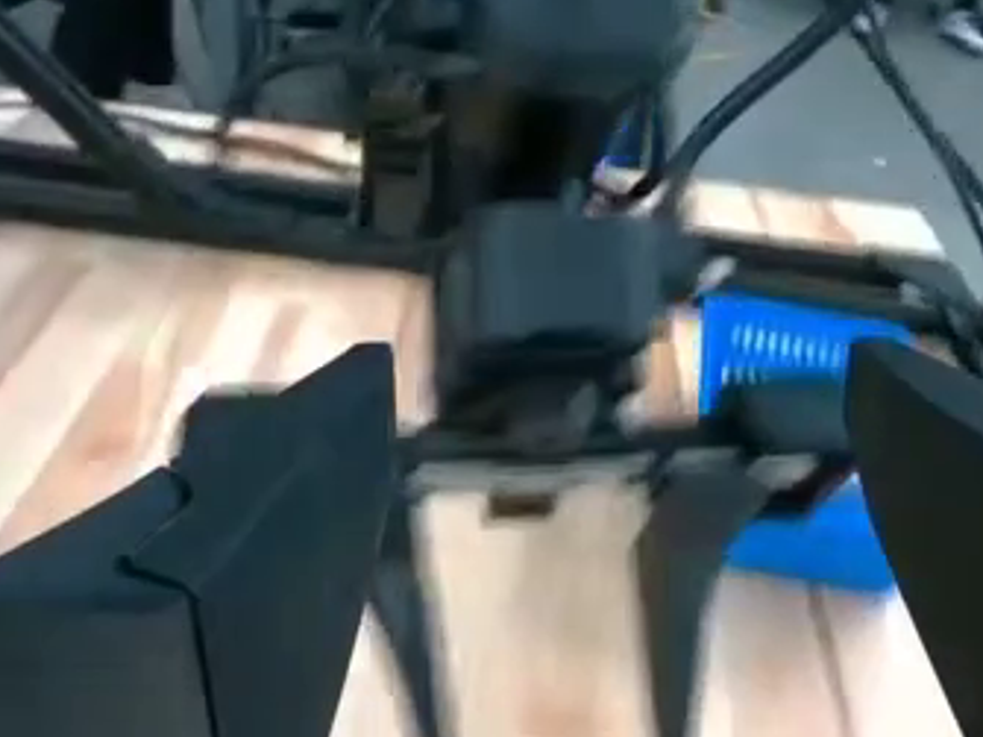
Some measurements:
Is the fingertip distance to the blue basket @ (770, 339) shorter than 29 centimeters?
nope

